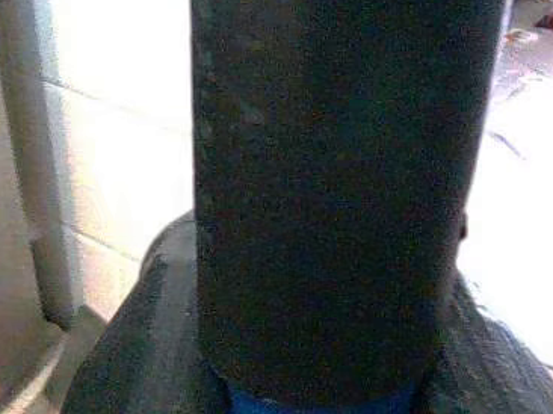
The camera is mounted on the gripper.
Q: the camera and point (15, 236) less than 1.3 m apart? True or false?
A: True.
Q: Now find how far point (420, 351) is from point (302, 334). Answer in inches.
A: Between point (302, 334) and point (420, 351), the distance is 0.5 in.
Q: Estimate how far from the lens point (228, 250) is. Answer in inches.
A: Seen from the camera, point (228, 250) lies at a depth of 2.2 in.
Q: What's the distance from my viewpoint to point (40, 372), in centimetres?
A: The distance from the camera to point (40, 372) is 89.0 cm.
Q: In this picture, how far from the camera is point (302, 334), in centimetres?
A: Point (302, 334) appears at a camera distance of 5.7 cm.
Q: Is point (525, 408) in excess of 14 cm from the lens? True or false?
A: False.
